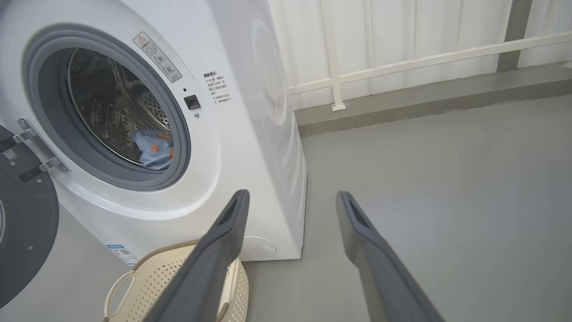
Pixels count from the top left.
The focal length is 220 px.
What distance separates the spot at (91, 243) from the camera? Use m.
0.835 meters
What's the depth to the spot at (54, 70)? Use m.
0.374 meters
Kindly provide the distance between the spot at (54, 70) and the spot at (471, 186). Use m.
1.004 meters
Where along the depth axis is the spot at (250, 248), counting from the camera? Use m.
0.523 meters
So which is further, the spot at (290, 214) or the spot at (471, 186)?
the spot at (471, 186)
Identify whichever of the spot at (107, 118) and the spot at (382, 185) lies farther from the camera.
the spot at (382, 185)
